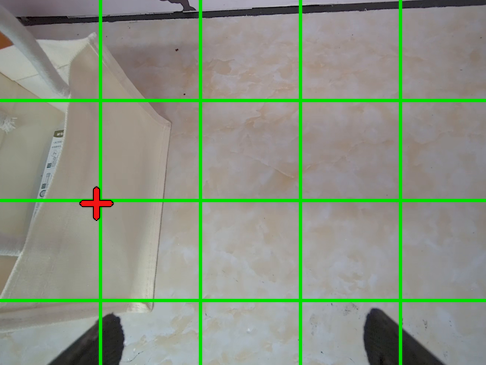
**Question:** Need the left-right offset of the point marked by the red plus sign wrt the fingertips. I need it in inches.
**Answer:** left 5.4

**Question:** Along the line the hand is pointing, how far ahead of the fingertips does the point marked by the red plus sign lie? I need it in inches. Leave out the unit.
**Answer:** 5.3

